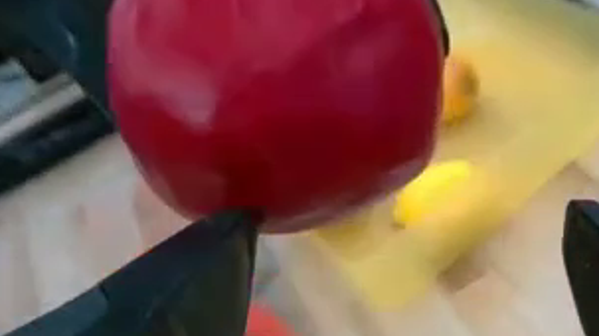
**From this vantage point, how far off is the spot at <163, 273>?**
0.079 metres

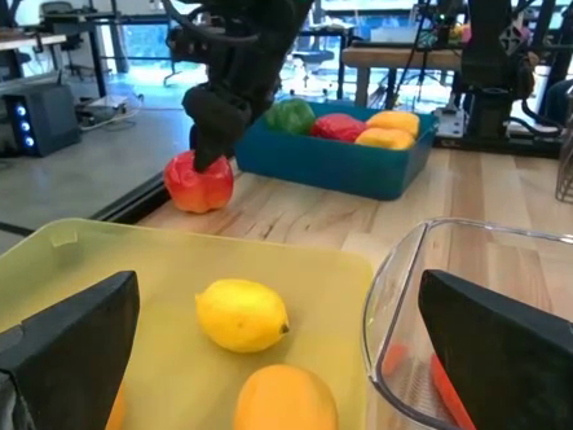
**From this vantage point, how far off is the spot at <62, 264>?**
0.332 metres

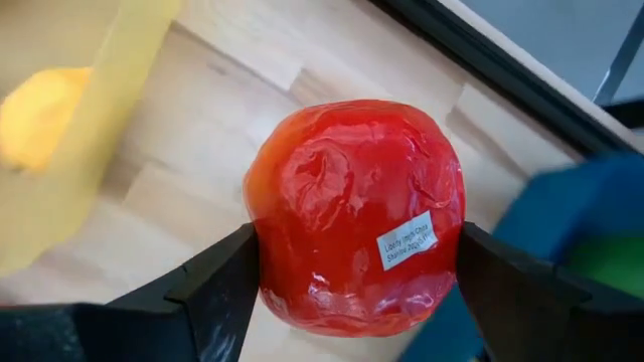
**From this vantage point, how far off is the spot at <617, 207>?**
0.241 metres

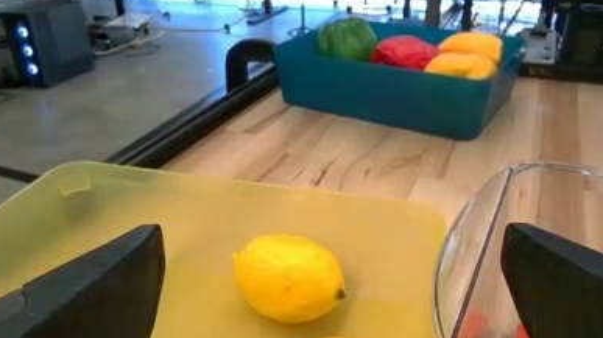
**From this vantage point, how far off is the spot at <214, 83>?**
3.266 metres

